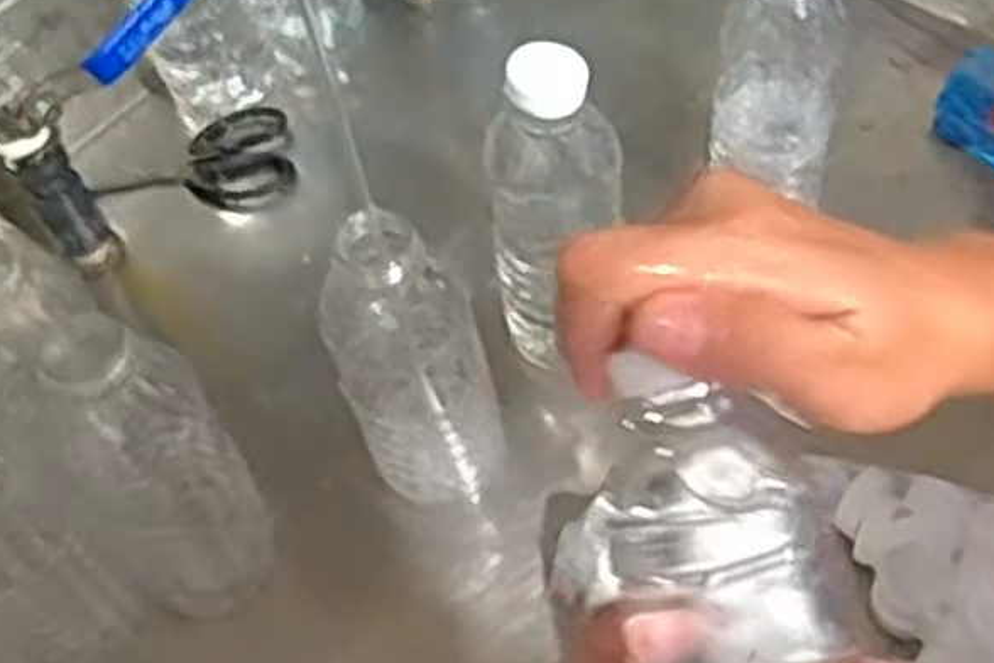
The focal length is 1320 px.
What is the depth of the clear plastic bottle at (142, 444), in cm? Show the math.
Edge pixels: (69, 322), (239, 602)
Actual size ≈ 12.7 cm
Apparent size = √((239 − 69)² + (602 − 322)²) = 328 px
Distance = focal length × actual size / apparent size = 1320 × 12.7 / 328 = 51.1 cm
